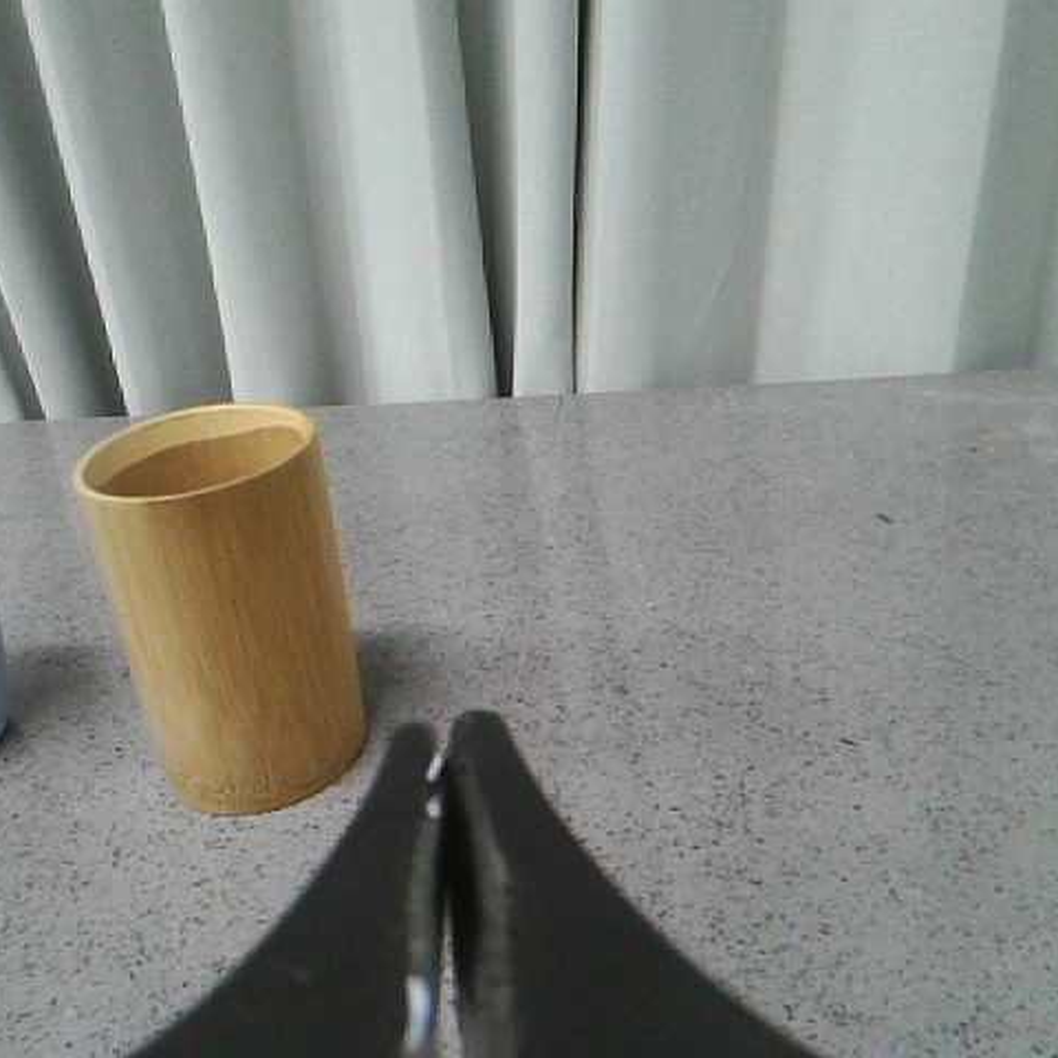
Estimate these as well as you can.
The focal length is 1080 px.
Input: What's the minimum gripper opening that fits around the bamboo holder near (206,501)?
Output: Looks like 7.7 centimetres.
